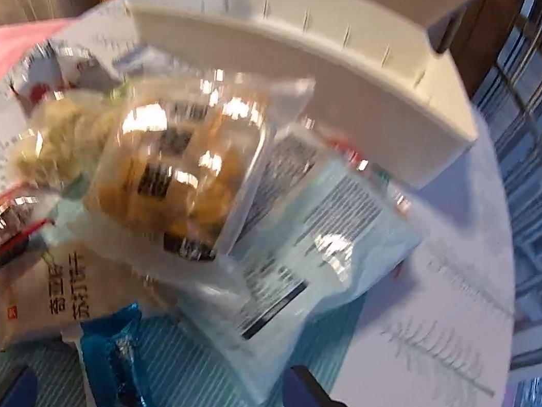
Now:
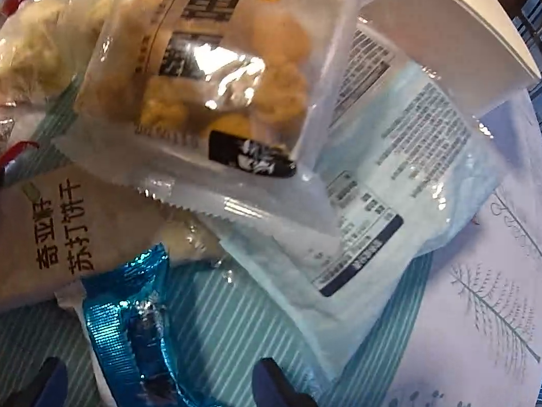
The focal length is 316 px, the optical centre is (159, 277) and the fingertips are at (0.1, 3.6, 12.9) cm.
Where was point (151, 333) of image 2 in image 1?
[126, 362]
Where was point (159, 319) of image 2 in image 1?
[132, 352]
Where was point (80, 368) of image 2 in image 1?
[75, 387]
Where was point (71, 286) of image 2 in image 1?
[72, 327]
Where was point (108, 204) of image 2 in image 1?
[103, 272]
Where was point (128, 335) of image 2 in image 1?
[110, 363]
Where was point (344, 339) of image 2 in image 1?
[263, 372]
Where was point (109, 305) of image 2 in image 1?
[99, 342]
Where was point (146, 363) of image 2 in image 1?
[120, 383]
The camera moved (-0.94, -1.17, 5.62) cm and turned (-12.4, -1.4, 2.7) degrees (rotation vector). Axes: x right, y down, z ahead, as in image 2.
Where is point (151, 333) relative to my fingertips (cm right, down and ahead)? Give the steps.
Same point in image 1: (126, 362)
Lens distortion: small
With the camera's turn undone = (126, 362) rotated by (12.4, 1.4, -2.7) degrees = (137, 293)
Disparity in y = 293 - 333 = -40 px
Pixels from centre = 293 - 277 = 16 px
Depth = (focal length × move down - pixels from centre × move ahead) / disparity = (316 × (-1.17) - 16 × 5.62) / (-40) = (-369.72 - 89.92) / (-40) = -459.64 / (-40) = 11.5 cm
Right of the camera = (x - centre x) × depth / focal length = (151 - 159) × 11.5 / 316 = -0.3 cm
Down from the camera = (y - centre y) × depth / focal length = (333 - 277) × 11.5 / 316 = 2.0 cm
Offset = (right, down, depth) - fingertips = (-0.3, 2.0, 11.5) - (0.1, 3.6, 12.9) = (-0.4, -1.6, -1.4) cm
Between the fingers? no
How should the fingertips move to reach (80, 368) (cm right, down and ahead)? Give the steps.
Same point in image 1: (75, 387)
Lens distortion: too large to triangulate
Depth ≈ 13.4 cm
Right of the camera ≈ -3.6 cm
Down from the camera ≈ 4.0 cm
Offset = (right, down, depth) - fingertips = (-3.6, 4.0, 13.4) - (0.1, 3.6, 12.9) = (-3.7, 0.4, 0.5) cm
Between the fingers? maybe
